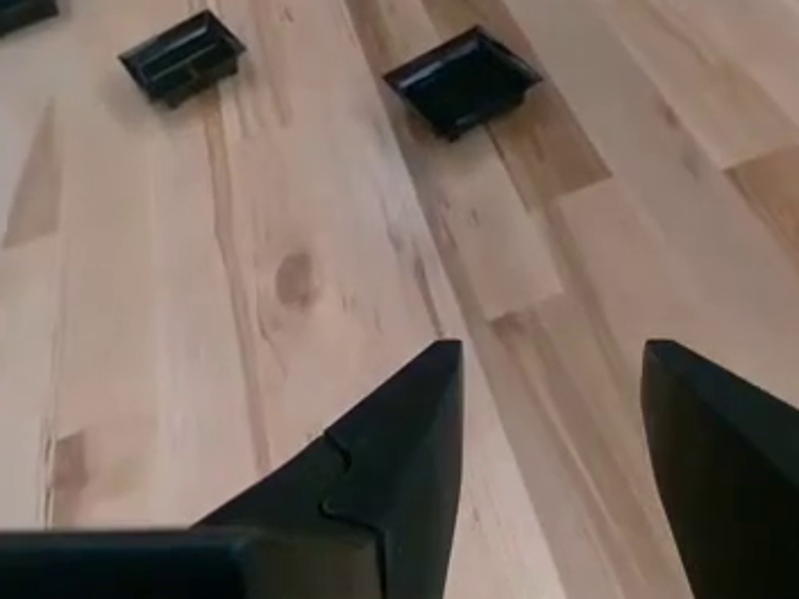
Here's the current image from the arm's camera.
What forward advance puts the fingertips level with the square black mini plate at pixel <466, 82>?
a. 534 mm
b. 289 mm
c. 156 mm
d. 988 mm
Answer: b.
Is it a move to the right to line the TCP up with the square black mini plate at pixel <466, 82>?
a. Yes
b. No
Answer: b.
